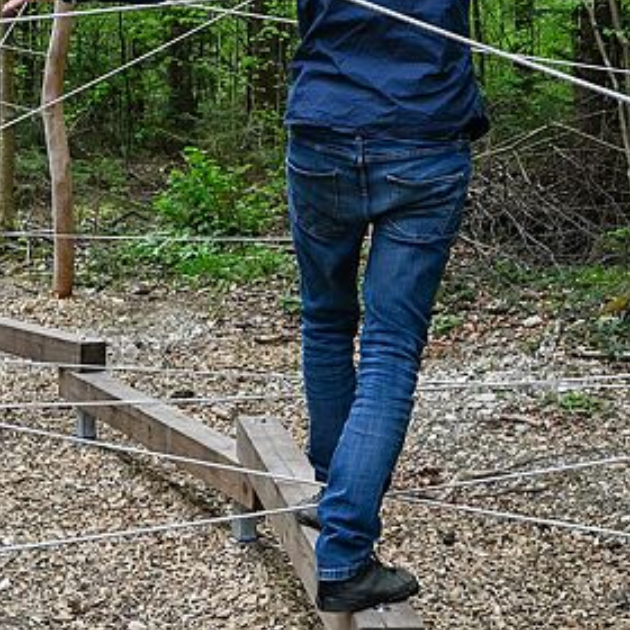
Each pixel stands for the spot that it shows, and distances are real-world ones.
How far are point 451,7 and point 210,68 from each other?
1225 cm

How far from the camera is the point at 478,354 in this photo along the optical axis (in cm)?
598

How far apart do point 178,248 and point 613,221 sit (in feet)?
8.64

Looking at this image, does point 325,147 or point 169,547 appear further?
point 169,547

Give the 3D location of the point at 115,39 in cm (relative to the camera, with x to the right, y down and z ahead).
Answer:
(-237, -328, 1566)

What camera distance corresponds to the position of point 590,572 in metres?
3.95

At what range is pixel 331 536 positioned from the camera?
2.54m

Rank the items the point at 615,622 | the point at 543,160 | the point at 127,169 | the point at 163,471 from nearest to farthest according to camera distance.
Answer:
the point at 615,622
the point at 163,471
the point at 543,160
the point at 127,169

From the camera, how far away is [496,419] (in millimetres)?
5148

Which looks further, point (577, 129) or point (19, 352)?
point (577, 129)

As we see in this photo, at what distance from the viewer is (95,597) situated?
3629 mm

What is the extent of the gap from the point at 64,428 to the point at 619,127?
4457mm

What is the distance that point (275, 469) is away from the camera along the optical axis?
3.55 m

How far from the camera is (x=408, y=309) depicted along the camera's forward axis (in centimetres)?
249

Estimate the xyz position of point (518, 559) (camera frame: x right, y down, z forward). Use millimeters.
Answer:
(609, 730, 4027)

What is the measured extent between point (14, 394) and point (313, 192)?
11.5 ft

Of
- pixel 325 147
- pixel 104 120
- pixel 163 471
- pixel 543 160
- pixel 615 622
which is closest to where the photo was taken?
pixel 325 147

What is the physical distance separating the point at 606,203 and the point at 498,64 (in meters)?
3.79

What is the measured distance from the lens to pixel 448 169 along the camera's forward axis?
244cm

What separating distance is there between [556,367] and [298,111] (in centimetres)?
339

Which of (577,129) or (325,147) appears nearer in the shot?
(325,147)

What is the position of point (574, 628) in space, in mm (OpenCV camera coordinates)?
(698, 843, 3627)

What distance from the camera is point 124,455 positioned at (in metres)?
4.85
